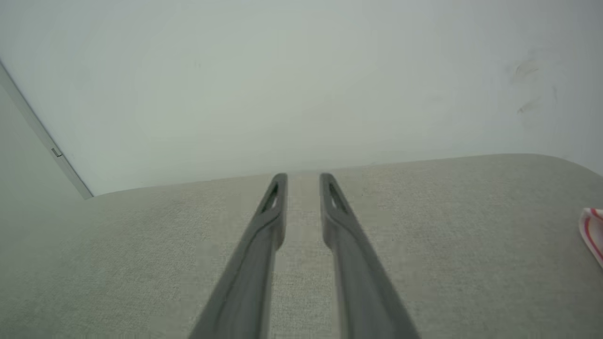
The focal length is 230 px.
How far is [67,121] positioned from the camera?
2.382 ft

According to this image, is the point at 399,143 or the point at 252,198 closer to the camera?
the point at 252,198

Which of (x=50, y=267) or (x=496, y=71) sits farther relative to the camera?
(x=496, y=71)

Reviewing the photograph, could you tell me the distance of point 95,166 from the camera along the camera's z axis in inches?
31.75

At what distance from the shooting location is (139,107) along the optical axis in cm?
65.4

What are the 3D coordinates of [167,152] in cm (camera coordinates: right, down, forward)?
(-41.2, -4.6, 71.9)

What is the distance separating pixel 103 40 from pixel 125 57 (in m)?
0.067

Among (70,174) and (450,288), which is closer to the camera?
(450,288)

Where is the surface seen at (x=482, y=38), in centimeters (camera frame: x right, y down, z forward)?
(36.6, -25.9, 44.9)

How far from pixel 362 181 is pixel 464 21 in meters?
0.381

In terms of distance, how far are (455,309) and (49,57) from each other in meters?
1.049

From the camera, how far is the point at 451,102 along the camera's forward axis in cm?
51.8

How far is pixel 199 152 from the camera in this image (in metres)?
0.695

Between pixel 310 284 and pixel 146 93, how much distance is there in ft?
2.193

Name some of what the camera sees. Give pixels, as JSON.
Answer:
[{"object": "garment", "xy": [591, 232]}]

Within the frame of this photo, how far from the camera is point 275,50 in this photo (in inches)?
20.59

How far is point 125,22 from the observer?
0.544 meters

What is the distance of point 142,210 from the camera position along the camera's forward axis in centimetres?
45.3
